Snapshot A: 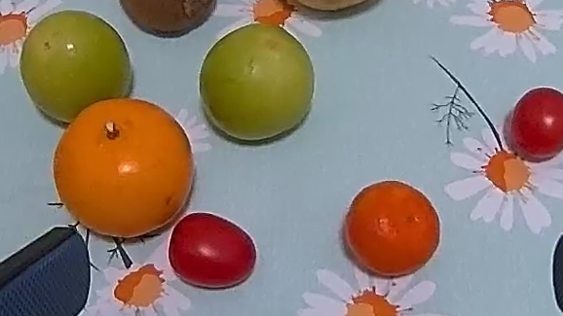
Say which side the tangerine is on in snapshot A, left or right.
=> right
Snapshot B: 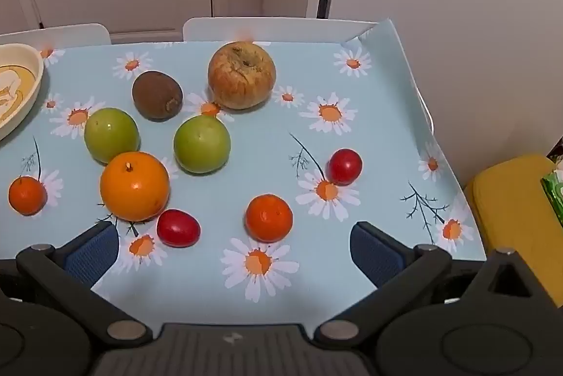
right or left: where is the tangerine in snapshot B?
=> left
